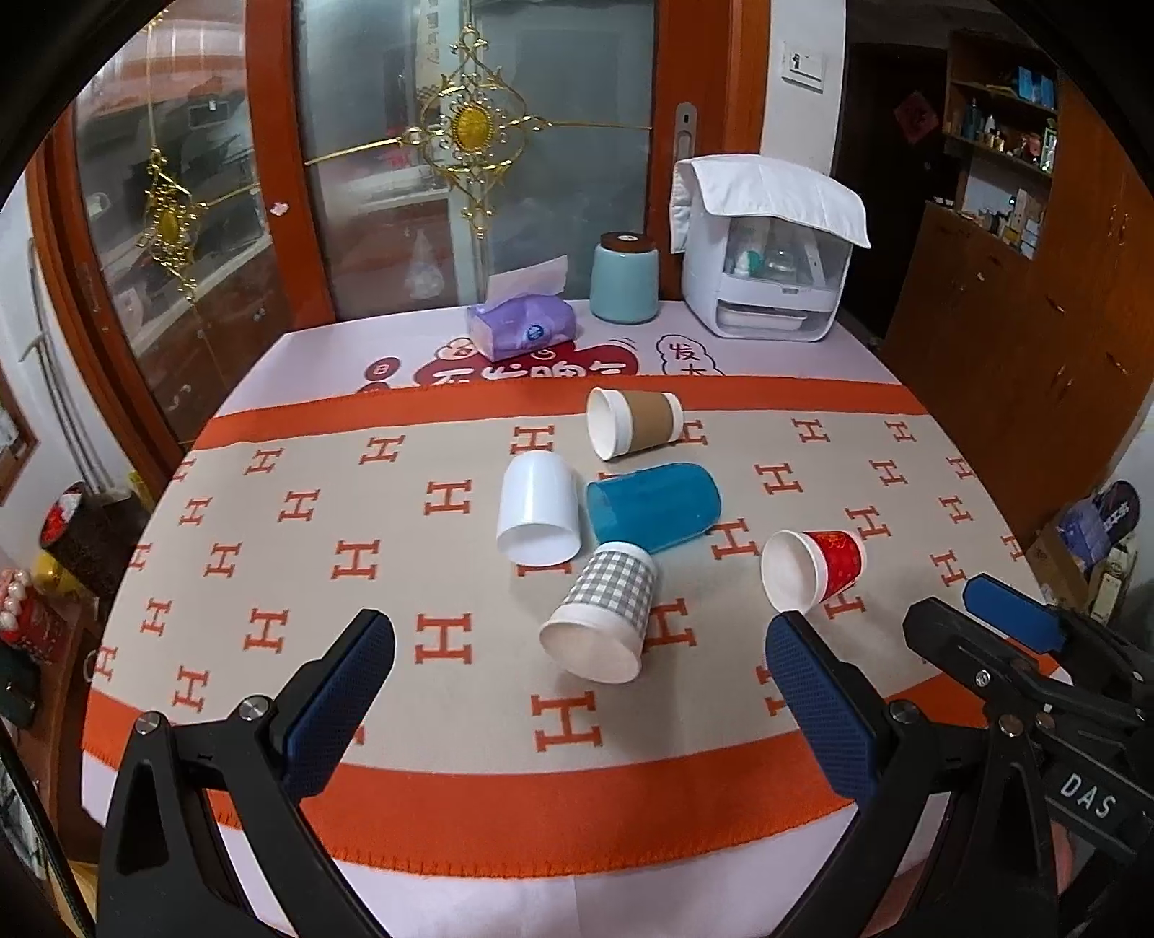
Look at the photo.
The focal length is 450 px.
Seen from in front of a backlit sign showing this photo, does the grey checked cup @ column 603, row 614 appear to the right or left of the red cup @ column 816, row 571?
Answer:
left
Looking at the front of a transparency of this image, is the red cup @ column 816, row 571 on the left or right of the pale blue canister?
Answer:
right
Of the statements the blue cup @ column 653, row 506 is nearer or the pale blue canister is nearer, regarding closeness to the lens, which one holds?
Answer:
the blue cup is nearer
